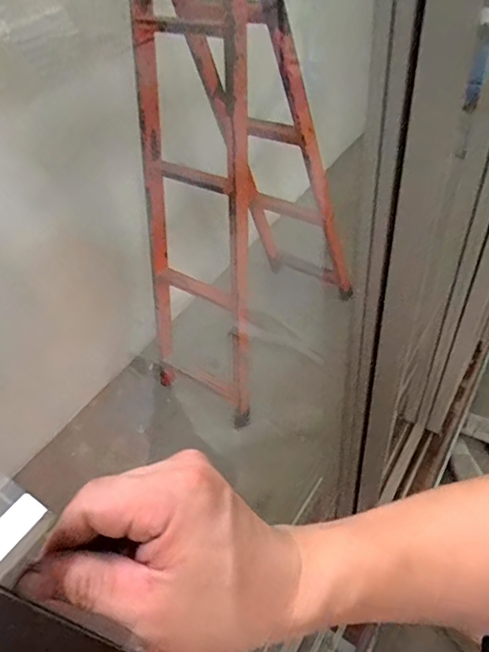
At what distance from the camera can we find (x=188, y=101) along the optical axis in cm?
165.0

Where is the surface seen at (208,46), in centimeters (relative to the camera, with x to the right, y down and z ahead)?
(-10.9, -86.3, 141.4)

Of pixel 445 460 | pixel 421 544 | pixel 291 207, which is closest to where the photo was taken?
pixel 421 544

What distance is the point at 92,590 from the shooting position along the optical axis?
0.202m

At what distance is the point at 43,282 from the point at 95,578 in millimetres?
1571

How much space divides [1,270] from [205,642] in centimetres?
159.2

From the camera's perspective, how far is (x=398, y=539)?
9.78 inches

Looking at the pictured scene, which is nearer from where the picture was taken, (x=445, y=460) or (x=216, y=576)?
(x=216, y=576)

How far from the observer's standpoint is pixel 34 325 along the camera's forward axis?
5.356 feet

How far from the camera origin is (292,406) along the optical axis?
5.493 ft

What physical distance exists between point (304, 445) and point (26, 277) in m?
1.148

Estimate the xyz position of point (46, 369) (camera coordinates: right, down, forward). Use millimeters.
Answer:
(-715, 162, 1676)

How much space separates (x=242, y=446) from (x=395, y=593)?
1.490 meters

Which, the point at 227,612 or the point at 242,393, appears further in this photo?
the point at 242,393

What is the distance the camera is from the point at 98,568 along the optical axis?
0.207 meters

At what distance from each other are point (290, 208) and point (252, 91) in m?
0.526

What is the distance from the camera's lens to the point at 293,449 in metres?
1.678

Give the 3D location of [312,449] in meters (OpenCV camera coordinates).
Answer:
(0.246, 0.444, 1.600)

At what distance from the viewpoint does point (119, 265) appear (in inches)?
66.89

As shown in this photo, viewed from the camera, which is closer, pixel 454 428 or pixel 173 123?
pixel 454 428

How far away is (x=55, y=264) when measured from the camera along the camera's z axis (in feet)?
5.313

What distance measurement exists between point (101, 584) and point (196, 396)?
4.949 ft

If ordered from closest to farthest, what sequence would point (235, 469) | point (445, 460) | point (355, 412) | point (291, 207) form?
point (355, 412), point (445, 460), point (235, 469), point (291, 207)
